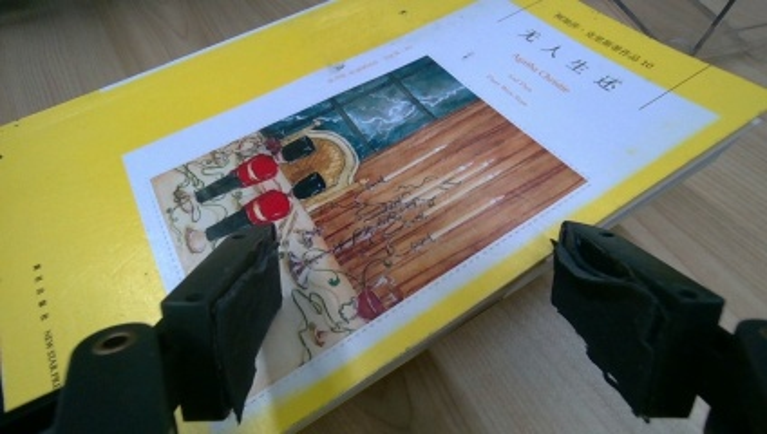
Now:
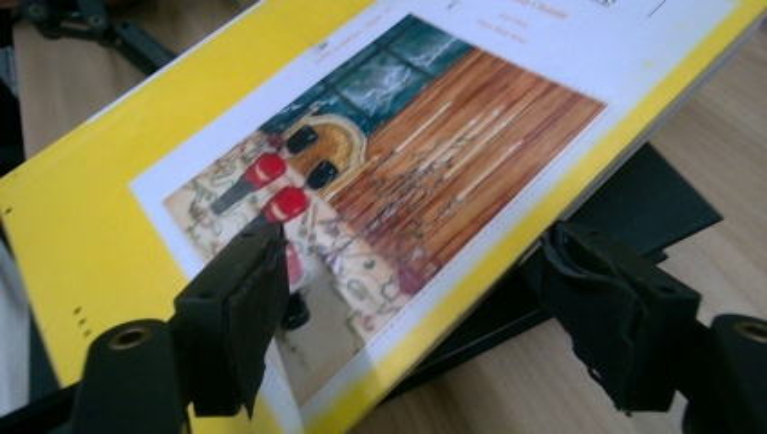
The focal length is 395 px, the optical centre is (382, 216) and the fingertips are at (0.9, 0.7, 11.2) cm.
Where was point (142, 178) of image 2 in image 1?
[136, 153]
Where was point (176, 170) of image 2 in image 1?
[171, 153]
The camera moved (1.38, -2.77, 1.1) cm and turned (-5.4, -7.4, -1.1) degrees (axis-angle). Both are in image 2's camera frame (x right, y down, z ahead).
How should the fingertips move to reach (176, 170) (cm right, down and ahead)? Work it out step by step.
Match in image 1: (171, 153)
Lens distortion: small
Corrected for the turn = (171, 153) rotated by (5.4, 7.4, 1.1) degrees = (231, 115)
Parallax in x = 231 - 176 = 55 px
Pixels from centre = 231 - 382 = -151 px
Depth = (focal length * move right - pixels from centre * move ahead) / parallax = (395 * 1.38 - (-151) * 1.1) / 55 = (545.1 - (-166.1)) / 55 = 711.2 / 55 = 12.9 cm
Right of the camera = (x - centre x) * depth / focal length = (176 - 382) * 12.9 / 395 = -6.7 cm
Down from the camera = (y - centre y) * depth / focal length = (170 - 216) * 12.9 / 395 = -1.5 cm
From the fingertips = (right, down, depth) - fingertips = (-6.7, -1.5, 12.9) - (0.9, 0.7, 11.2) = (-7.6, -2.2, 1.7) cm
Is that point where the fingertips would close? no
